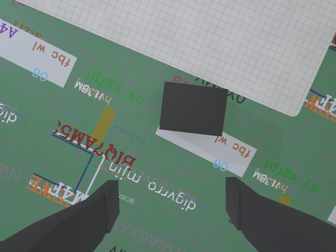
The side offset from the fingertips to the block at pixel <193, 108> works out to 22 mm to the right.
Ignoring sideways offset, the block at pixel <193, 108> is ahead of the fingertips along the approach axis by 89 mm.
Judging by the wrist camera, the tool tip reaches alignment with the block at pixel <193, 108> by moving up.
